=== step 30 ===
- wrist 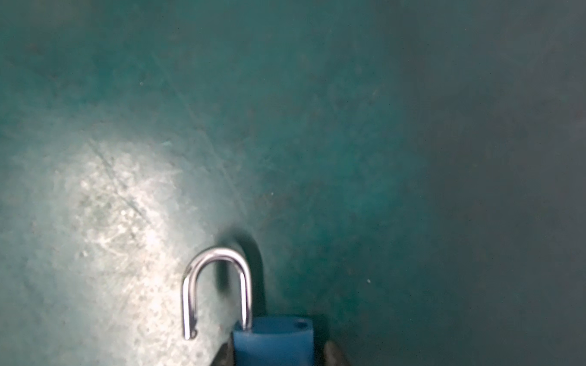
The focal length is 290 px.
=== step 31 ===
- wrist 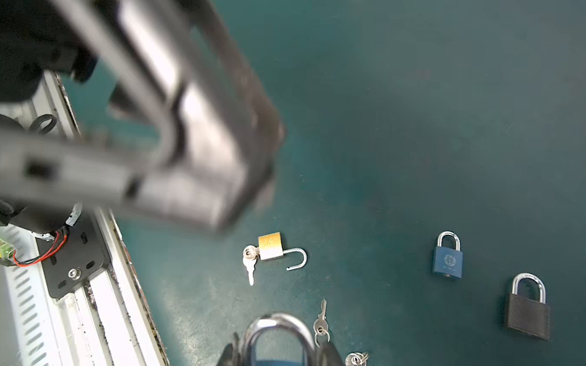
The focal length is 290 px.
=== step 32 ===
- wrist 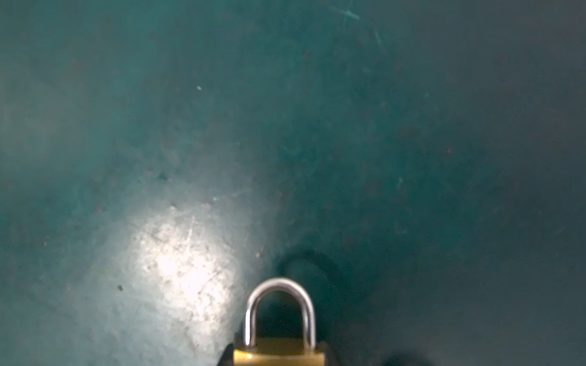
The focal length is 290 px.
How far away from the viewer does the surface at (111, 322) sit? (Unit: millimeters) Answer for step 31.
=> 299
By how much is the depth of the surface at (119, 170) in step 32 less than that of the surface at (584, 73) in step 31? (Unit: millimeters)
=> 277
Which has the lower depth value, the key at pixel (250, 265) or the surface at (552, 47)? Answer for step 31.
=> key at pixel (250, 265)
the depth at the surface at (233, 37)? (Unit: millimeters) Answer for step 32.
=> 90
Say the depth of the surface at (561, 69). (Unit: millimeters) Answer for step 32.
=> 88
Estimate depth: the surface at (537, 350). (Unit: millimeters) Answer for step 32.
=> 95
